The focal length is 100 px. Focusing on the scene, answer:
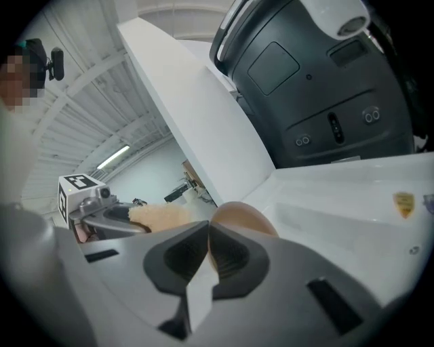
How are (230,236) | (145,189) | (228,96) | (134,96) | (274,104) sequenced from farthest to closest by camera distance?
(145,189), (134,96), (228,96), (274,104), (230,236)

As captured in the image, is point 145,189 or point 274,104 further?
point 145,189

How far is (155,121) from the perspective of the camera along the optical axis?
2481mm

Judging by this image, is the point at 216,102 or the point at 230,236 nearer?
the point at 230,236

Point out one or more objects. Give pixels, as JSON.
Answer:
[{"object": "bowl", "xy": [238, 219]}]

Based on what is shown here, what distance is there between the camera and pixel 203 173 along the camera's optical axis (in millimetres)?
305

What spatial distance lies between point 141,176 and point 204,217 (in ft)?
12.795

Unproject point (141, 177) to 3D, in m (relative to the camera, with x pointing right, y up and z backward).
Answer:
(-2.662, -0.178, -3.467)

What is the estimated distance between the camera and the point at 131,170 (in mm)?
3413

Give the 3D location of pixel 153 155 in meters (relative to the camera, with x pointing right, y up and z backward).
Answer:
(-2.220, 0.708, -3.615)

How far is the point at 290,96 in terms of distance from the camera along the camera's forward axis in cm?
21.7

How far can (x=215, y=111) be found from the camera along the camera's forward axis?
306 mm

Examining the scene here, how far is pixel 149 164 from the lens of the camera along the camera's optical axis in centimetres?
355.8

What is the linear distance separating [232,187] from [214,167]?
81 mm

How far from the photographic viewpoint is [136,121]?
223.9 cm

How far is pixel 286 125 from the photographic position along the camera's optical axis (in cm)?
28.6

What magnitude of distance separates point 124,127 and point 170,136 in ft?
5.616

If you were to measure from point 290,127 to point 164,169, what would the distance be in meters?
3.912
